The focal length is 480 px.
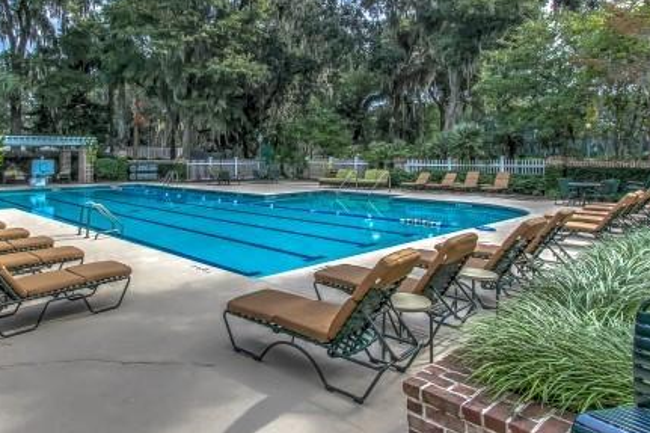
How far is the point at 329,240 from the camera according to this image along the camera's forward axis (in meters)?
9.21

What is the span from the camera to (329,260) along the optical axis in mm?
6658

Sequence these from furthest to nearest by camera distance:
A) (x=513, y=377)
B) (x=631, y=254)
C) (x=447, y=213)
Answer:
(x=447, y=213), (x=631, y=254), (x=513, y=377)

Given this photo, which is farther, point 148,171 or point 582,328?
point 148,171

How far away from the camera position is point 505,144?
779 inches

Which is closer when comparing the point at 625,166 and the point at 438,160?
the point at 625,166

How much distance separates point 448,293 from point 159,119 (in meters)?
29.0

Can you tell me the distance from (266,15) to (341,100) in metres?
7.10

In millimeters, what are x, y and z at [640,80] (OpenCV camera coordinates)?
(8729, -3833, 14017)

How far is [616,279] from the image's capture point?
11.7ft

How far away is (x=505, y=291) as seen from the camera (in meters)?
5.04

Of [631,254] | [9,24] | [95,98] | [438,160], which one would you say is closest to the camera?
[631,254]

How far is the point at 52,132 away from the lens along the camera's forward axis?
2637 centimetres

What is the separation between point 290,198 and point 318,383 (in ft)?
44.5

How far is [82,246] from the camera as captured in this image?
7151 millimetres

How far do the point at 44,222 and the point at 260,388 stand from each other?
8.72m

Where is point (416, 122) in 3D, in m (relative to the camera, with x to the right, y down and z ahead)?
(5.32, -5.56, 28.42)

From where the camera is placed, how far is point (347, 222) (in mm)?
11401

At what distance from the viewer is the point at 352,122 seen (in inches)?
1088

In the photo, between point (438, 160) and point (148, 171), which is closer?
point (438, 160)

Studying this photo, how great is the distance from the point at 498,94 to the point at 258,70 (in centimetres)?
1056

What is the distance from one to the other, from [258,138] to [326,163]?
19.2 feet

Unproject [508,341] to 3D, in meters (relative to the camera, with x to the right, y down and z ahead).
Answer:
(0.88, 0.60, 2.45)
